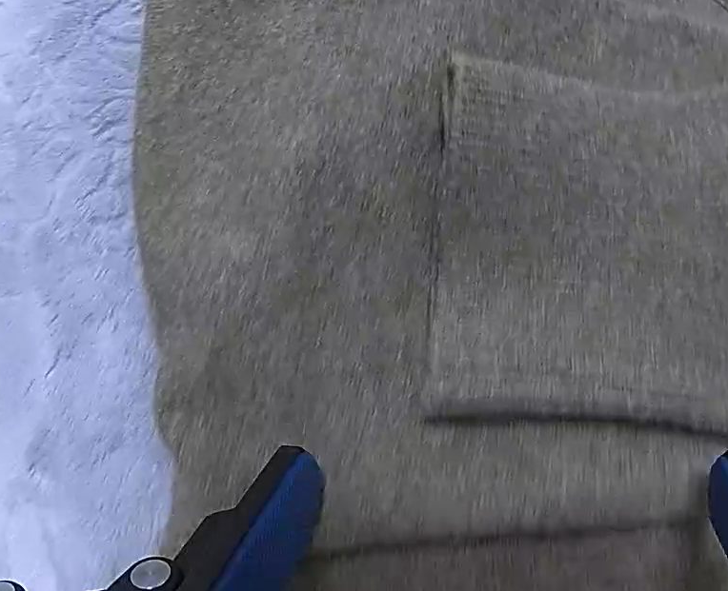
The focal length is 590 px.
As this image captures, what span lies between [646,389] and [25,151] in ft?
0.58

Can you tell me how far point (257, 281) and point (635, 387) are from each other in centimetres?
8.2

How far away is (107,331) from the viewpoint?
138 millimetres

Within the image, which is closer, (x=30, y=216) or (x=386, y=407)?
(x=386, y=407)

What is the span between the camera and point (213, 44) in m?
0.14

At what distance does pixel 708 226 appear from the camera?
11.0 cm

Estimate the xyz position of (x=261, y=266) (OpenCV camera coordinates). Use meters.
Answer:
(-0.023, -0.006, 0.127)

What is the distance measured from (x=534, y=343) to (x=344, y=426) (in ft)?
0.14

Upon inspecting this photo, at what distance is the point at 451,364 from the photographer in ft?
0.38

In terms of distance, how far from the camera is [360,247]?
0.12 meters

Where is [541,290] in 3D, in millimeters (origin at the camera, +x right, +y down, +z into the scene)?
(35, -1, 112)

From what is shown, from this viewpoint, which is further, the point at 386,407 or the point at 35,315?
the point at 35,315

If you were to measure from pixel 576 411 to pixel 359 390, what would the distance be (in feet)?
0.15

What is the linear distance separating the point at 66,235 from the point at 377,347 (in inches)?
3.59

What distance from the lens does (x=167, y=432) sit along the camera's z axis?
0.12 meters

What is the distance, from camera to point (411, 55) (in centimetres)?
12.8

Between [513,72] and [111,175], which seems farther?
[111,175]

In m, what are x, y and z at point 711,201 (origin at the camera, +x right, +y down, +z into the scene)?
(0.076, -0.021, 0.112)

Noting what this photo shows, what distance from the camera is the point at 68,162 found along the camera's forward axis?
14.8 centimetres

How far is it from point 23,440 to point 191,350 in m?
0.06

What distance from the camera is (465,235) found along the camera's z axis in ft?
0.38
